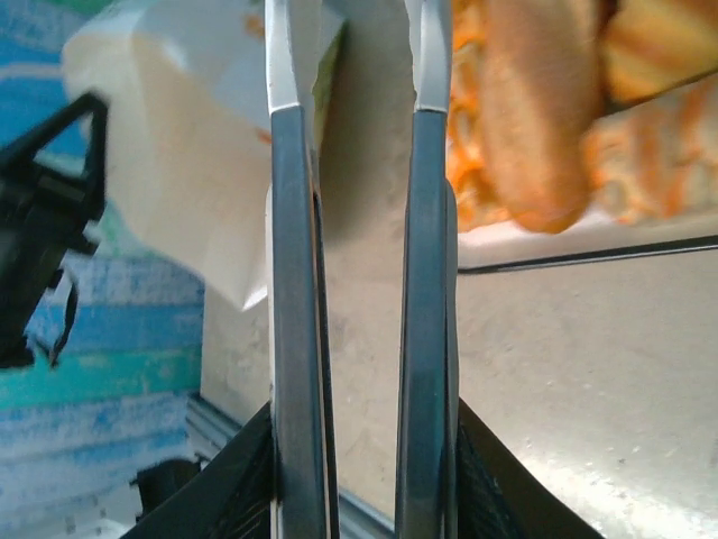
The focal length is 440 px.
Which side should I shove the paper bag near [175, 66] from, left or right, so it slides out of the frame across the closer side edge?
right

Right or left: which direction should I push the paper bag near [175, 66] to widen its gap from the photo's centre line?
left

